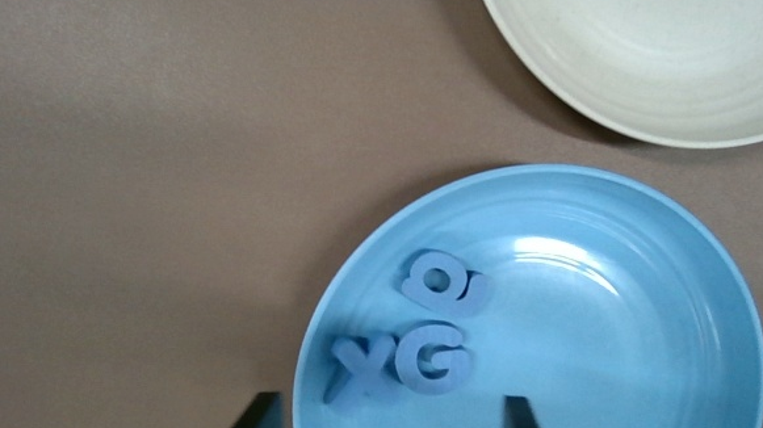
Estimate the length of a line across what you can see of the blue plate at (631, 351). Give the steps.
True span ≈ 18.7 cm
Edge pixels: (294, 387), (758, 316)
Span in pixels = √((758 − 294)² + (387 − 316)²) = 469 px
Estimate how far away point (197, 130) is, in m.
0.20
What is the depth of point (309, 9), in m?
0.20
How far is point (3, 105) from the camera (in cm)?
19.7
